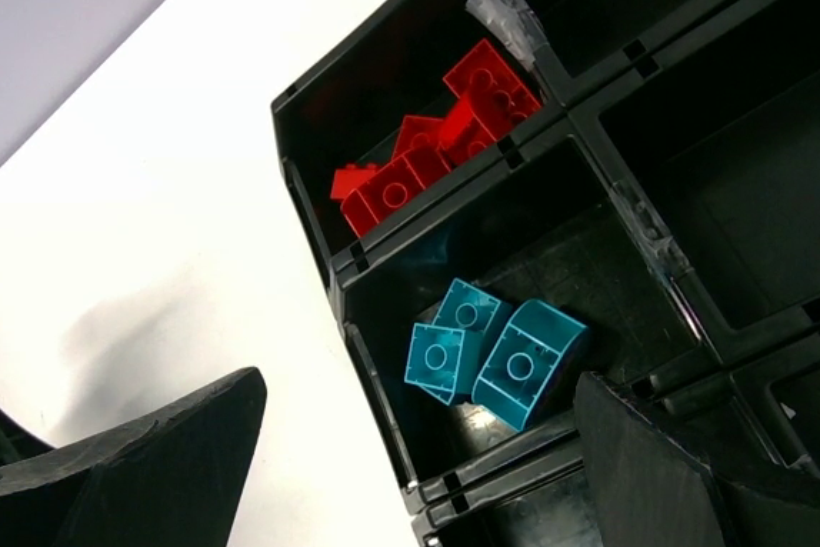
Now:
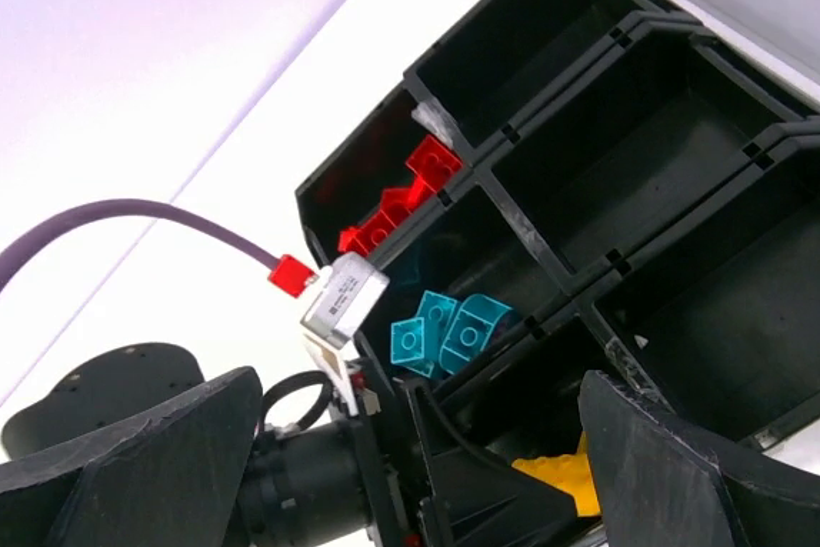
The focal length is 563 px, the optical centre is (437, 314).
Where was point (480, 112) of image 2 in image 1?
[561, 8]
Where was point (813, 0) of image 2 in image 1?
out of view
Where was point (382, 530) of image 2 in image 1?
moved
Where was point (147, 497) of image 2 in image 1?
on the gripper
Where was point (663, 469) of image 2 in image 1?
on the gripper
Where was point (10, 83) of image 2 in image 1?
out of view
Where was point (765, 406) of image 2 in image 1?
out of view
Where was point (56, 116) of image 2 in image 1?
out of view
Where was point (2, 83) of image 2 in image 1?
out of view
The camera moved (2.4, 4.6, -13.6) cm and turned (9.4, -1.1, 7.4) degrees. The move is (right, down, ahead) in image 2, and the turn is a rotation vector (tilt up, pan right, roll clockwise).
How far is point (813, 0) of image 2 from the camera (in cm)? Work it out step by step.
In image 1: out of view, so can't triangulate
Estimated depth ≈ 35.4 cm
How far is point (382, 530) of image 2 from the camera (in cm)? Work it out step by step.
In image 1: it moved, so can't triangulate
Estimated depth ≈ 25.4 cm
